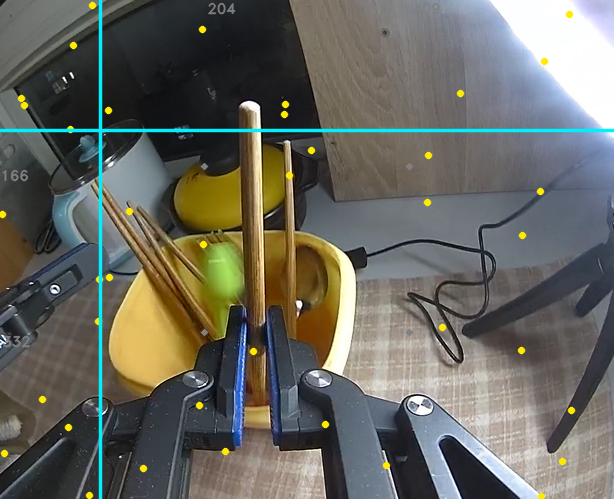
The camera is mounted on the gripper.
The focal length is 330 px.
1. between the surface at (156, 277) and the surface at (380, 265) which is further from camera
The surface at (380, 265), by depth.
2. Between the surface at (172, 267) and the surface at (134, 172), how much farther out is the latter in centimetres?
Estimated 16.1 centimeters.
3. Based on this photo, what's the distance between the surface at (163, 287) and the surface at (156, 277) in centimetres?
I get 0.9 centimeters.
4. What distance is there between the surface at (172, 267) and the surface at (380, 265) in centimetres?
21.6 centimeters
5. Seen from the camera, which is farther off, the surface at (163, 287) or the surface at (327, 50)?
Farther: the surface at (327, 50)
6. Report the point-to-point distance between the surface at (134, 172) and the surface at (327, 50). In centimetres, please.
approx 28.3 centimeters
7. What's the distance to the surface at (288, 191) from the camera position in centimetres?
Somewhere near 18.8 centimeters.
